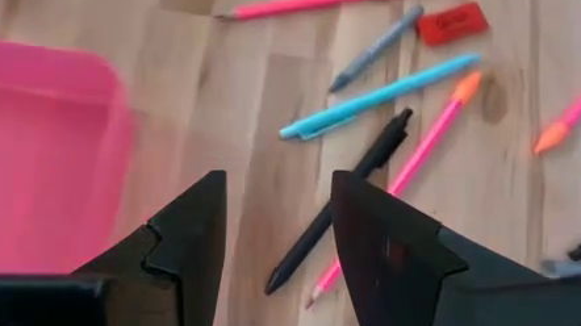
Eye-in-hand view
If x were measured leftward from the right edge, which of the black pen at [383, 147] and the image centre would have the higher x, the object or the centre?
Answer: The centre
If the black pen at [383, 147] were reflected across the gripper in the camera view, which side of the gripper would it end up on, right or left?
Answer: Left
